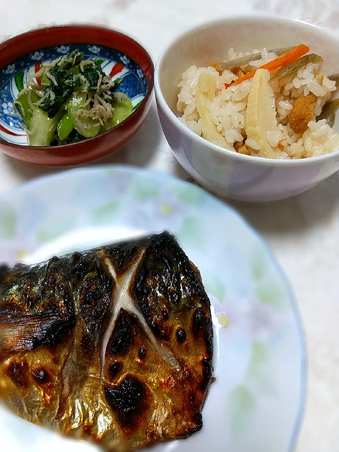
What's your best estimate of how long the carrot strip located at (276,62) is? Round it.
Roughly 0.05 m.

How far does the food in bowl located at (70,101) sit from the carrot strip located at (276,62)? Round it.
Straight line: 0.13 m.

is the food in bowl located at (70,101) over 0.2 m wide
No

